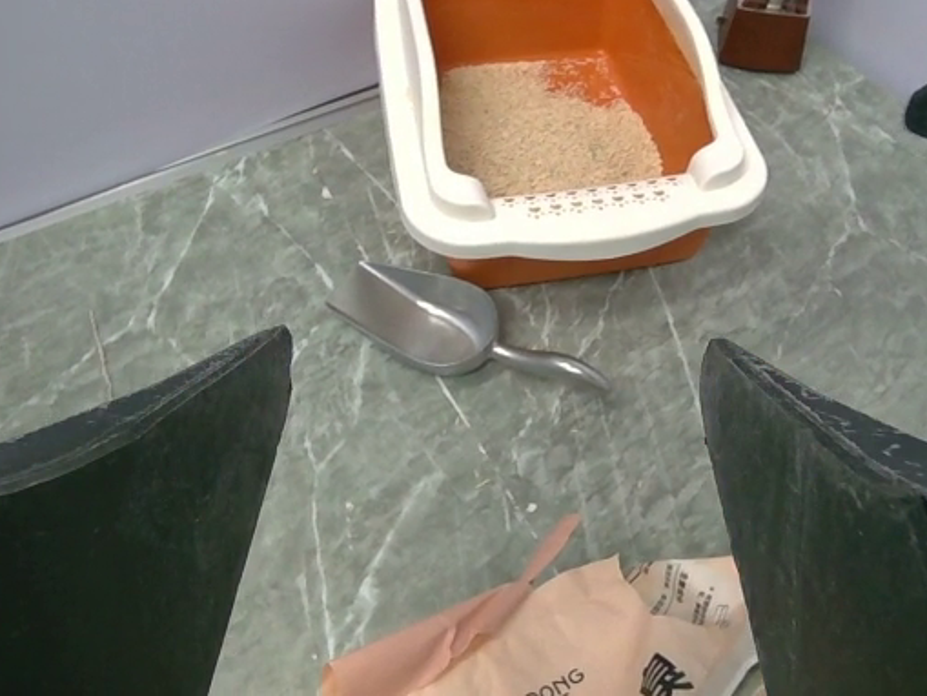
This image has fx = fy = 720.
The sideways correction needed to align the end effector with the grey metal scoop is 70 mm left.
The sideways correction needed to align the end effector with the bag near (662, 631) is 70 mm right.
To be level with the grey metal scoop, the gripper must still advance 257 mm.
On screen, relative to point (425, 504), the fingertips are higher.
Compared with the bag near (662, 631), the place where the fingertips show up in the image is higher.
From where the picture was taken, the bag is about 331 mm away.
